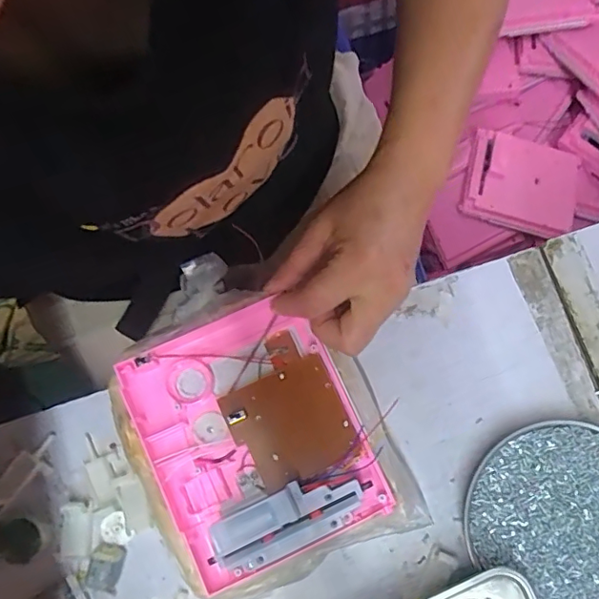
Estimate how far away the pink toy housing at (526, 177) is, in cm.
75.4
